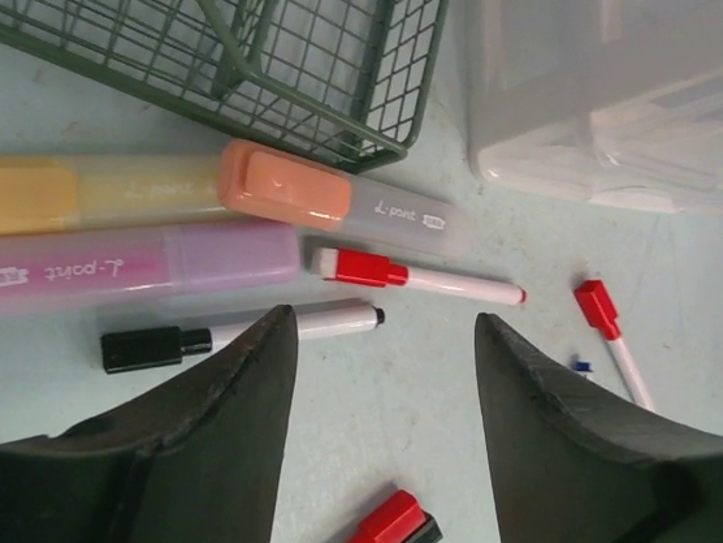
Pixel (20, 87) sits 0.180m from the camera.
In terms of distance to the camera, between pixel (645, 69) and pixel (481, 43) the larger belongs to pixel (481, 43).
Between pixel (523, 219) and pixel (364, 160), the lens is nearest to pixel (364, 160).
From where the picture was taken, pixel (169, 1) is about 0.200m away.
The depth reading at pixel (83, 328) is 0.186m.
